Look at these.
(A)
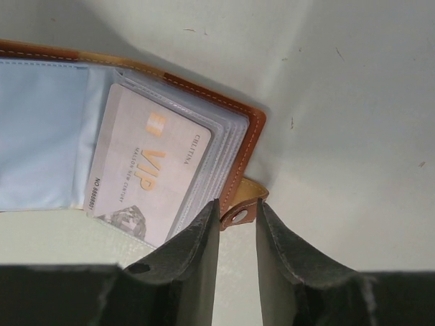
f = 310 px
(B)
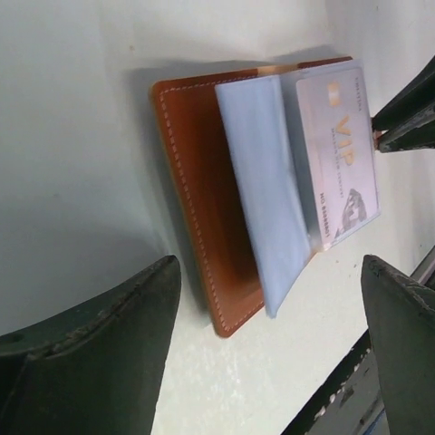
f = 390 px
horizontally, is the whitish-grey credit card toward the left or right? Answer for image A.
Left
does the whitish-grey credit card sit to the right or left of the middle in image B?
Right
